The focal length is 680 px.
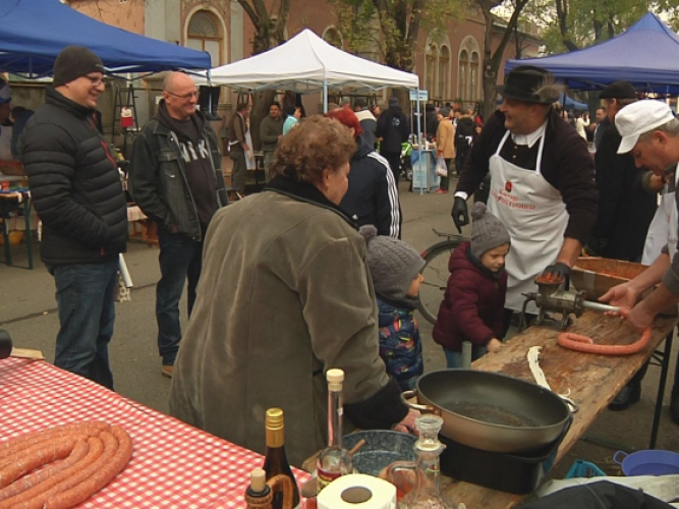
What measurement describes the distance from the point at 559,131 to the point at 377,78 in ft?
26.9

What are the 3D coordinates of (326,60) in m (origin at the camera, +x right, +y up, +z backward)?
(-0.21, 3.12, -11.02)

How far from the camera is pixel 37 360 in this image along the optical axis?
261 cm

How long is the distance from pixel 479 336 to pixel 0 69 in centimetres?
780

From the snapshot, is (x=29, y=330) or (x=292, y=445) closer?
(x=292, y=445)

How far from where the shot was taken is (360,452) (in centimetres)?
189

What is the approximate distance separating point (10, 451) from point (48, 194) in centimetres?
180

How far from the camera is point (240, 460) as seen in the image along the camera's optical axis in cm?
188

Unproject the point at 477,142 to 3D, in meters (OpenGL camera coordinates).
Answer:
(0.88, 0.72, -4.37)

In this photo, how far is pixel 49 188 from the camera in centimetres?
331

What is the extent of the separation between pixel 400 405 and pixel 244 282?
0.60 m

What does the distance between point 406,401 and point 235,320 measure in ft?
1.86

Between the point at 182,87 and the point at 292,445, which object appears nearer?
the point at 292,445

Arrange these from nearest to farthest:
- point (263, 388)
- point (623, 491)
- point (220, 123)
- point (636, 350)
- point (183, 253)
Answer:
point (623, 491) → point (263, 388) → point (636, 350) → point (183, 253) → point (220, 123)

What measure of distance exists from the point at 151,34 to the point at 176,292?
15.7 metres

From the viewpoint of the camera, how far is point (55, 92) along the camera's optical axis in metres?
3.42

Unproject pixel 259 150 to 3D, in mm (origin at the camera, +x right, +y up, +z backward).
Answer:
(-1869, 2425, -15905)

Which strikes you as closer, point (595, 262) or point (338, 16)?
point (595, 262)

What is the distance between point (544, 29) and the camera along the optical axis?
141ft

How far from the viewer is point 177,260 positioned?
459cm

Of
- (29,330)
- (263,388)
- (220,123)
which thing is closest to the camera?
(263,388)

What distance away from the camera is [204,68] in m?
9.05

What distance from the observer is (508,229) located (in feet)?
14.2
